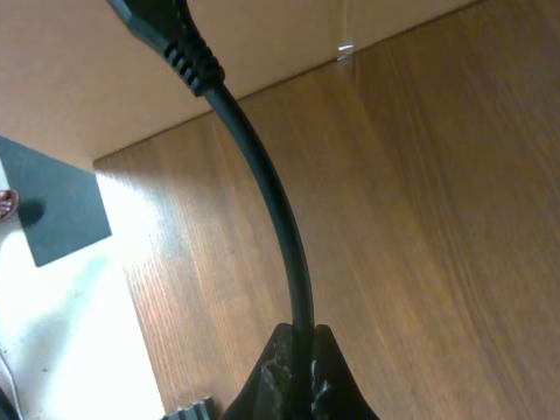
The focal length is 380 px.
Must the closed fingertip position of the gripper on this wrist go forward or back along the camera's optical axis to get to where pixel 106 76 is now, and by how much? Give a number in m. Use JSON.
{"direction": "forward", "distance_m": 0.309}

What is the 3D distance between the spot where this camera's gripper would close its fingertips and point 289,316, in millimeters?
388

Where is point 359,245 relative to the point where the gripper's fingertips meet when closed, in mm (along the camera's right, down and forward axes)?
(94, 11, 376)

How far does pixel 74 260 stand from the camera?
1656mm

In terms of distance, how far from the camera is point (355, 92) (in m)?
0.51

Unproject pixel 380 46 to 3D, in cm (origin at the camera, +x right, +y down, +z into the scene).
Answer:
(14.2, -23.0, 52.0)

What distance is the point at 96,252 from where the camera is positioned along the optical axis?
164.5 cm

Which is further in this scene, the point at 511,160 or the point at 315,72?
the point at 315,72

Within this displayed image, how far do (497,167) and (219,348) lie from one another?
419 millimetres

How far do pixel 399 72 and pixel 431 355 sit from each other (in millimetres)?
368

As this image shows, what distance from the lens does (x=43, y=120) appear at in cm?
43.8

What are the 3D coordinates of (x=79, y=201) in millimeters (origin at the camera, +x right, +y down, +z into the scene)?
(-859, -38, 1702)

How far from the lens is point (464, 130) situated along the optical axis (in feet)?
1.56

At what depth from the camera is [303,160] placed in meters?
0.51

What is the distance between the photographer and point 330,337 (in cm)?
8.3

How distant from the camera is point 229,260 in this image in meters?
0.50

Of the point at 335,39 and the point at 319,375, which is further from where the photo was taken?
the point at 335,39

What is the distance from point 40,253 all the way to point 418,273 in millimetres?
1718

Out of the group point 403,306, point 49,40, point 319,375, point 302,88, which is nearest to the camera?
point 319,375

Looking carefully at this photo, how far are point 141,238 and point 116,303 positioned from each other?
1210mm

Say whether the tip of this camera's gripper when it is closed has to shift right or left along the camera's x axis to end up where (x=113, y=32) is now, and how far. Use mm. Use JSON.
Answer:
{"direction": "left", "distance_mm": 156}

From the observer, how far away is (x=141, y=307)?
0.51m

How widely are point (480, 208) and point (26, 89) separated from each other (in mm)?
513

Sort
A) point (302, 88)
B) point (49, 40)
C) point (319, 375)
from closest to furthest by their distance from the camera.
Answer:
point (319, 375), point (49, 40), point (302, 88)

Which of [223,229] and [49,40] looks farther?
[223,229]

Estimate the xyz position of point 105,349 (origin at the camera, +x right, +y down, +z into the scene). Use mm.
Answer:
(-692, 557, 1563)

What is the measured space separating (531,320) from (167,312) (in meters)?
0.45
